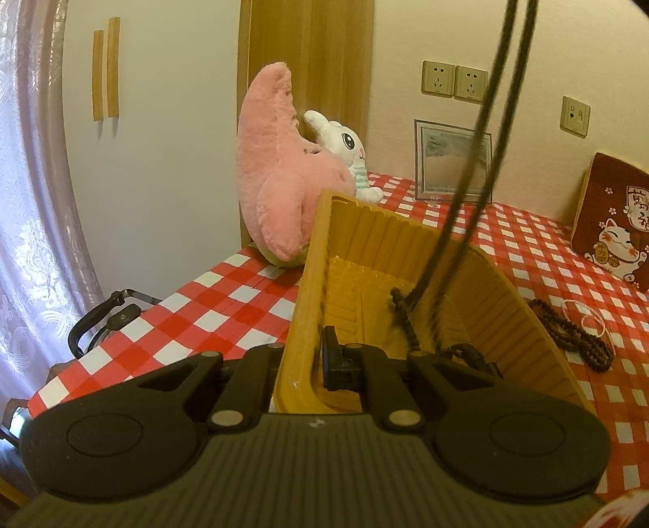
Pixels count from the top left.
What's the z-distance of the black handle seen at (89, 321) from the camera?
36.0 cm

The pink plush seen at (276, 183) vs the yellow tray seen at (308, 293), which is nearer the lens?
the yellow tray

The red checked table seen at (195, 309) is less than 41 cm from camera, true? (yes/no)
yes

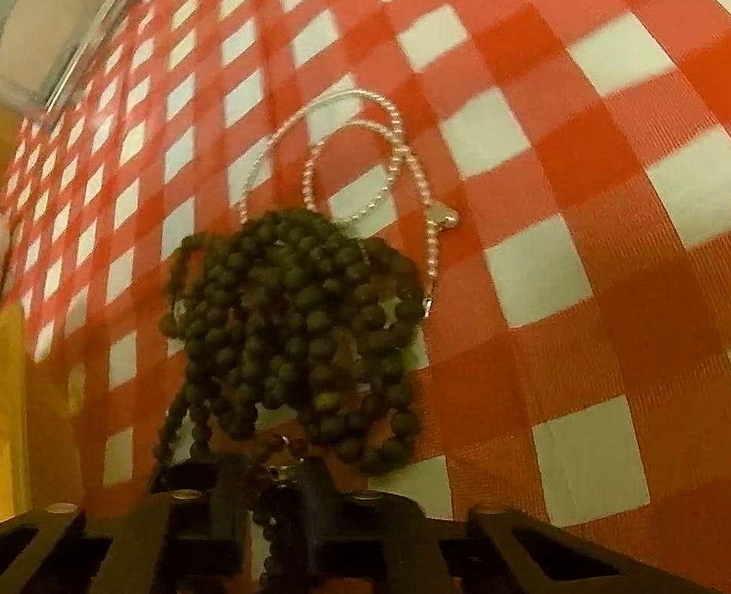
What's the z-distance of the surface at (228, 105) from the camera?
29.1 cm

The surface at (116, 337) vs the surface at (418, 317), which is nearer the lens?
the surface at (418, 317)

The surface at (392, 552) is less than 4 cm from camera, true? (yes/no)
no

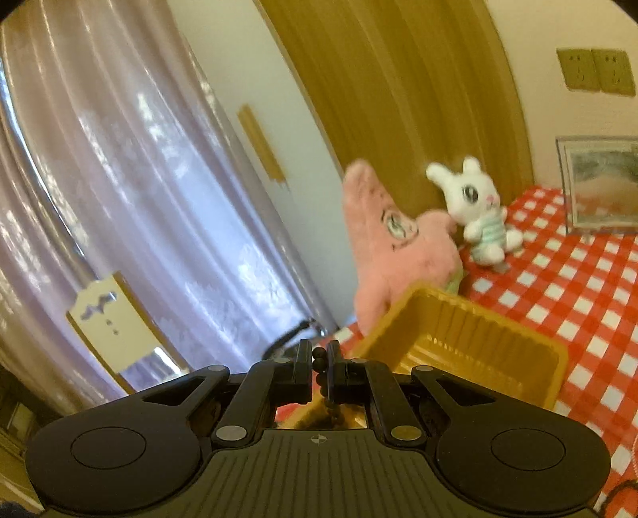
What's the z-distance of the surface at (257, 349) from the camera?
142.9 cm

The surface at (458, 277) vs the surface at (477, 343), which is nearer the lens?
the surface at (477, 343)

The tray seen at (478, 334) is less than 70 cm from camera, true? (yes/no)
yes

